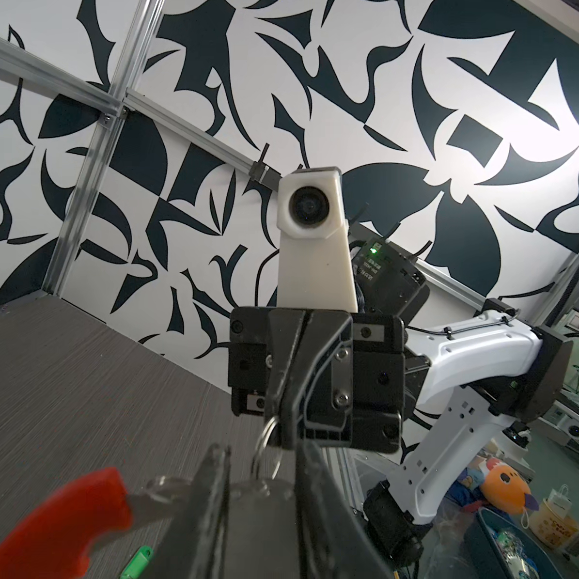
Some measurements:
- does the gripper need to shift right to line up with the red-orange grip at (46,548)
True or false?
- false
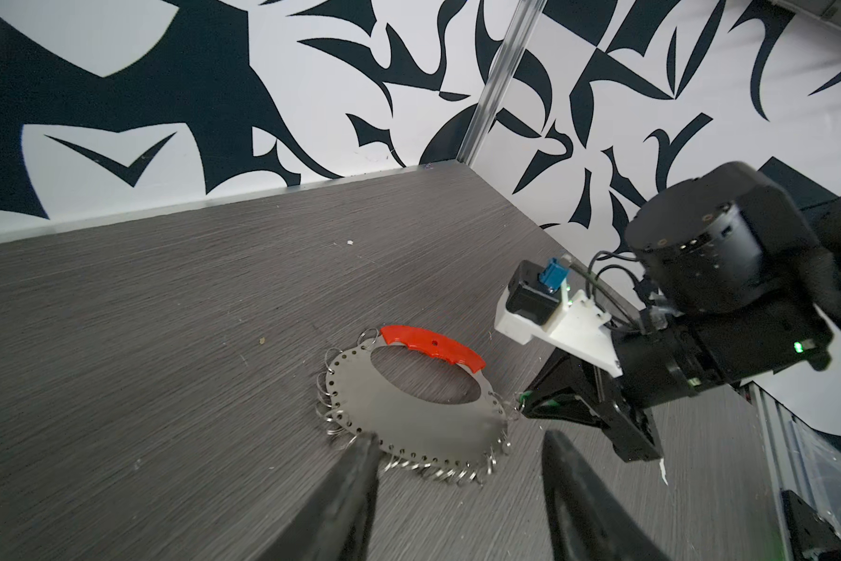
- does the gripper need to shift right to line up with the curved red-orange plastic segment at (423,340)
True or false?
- false
